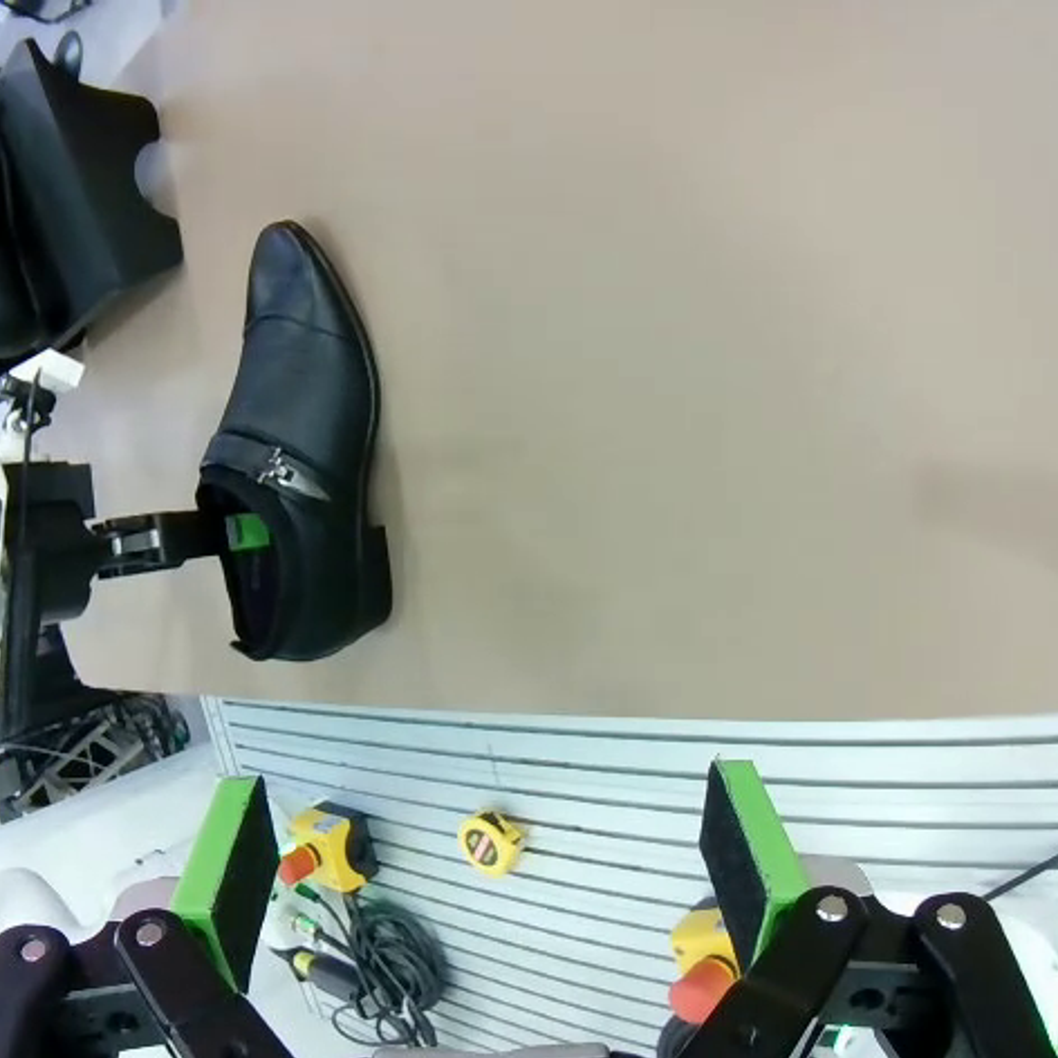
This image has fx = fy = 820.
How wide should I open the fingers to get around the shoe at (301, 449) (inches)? 4.1 in
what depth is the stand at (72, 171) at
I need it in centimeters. 53.2 cm
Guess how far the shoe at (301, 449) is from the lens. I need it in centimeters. 46.7 cm
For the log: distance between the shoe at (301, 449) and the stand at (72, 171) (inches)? 12.7 in
